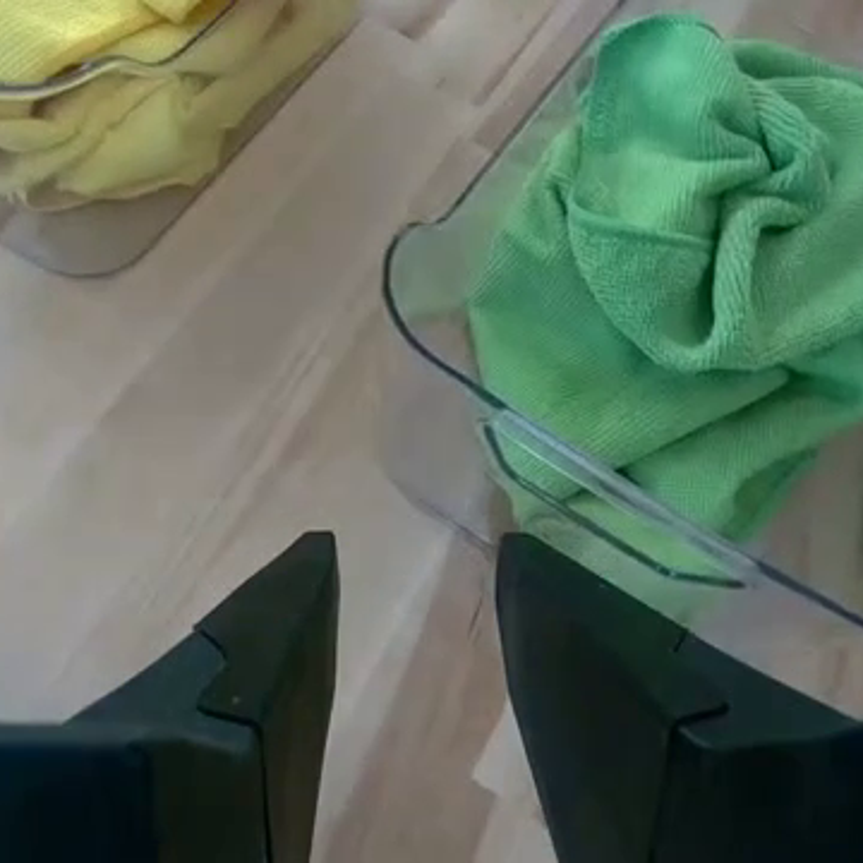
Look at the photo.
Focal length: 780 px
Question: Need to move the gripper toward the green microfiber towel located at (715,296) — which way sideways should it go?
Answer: Right

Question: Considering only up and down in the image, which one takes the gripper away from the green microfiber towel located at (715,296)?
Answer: Down

